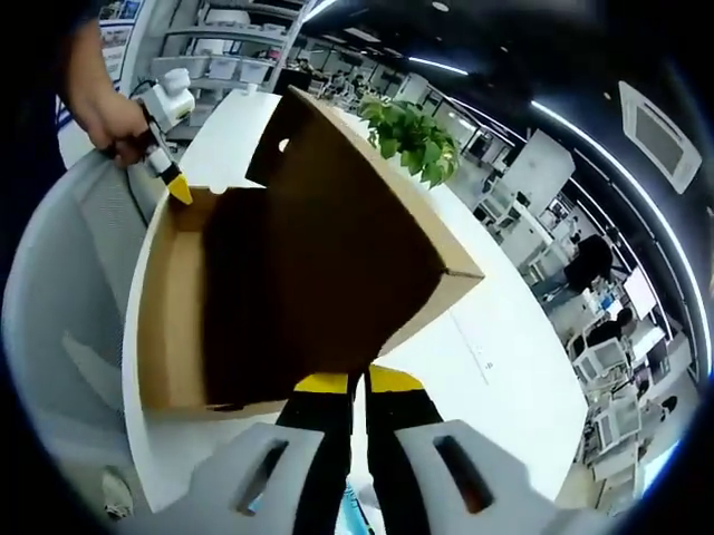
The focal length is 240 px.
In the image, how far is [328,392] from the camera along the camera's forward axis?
0.267 feet

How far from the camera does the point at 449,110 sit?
194.67 inches

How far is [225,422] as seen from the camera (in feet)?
0.59

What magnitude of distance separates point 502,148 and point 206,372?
251.19 inches

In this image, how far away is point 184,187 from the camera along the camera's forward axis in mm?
247

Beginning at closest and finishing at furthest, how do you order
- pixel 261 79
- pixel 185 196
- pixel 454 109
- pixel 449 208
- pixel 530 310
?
pixel 185 196, pixel 530 310, pixel 449 208, pixel 261 79, pixel 454 109

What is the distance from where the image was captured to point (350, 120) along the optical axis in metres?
1.37

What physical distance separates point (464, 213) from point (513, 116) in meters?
5.49

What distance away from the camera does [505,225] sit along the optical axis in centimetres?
285.5

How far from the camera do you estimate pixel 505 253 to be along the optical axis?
8.826ft

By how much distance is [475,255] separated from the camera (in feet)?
2.39

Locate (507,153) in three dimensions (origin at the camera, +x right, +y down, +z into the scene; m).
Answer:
(3.620, -2.693, 4.405)

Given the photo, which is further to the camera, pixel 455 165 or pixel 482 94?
pixel 482 94

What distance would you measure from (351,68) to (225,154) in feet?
21.20

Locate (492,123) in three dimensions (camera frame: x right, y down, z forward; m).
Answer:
(3.361, -3.523, 4.384)

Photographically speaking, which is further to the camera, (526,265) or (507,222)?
(507,222)

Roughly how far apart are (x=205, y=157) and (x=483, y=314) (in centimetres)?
81.6
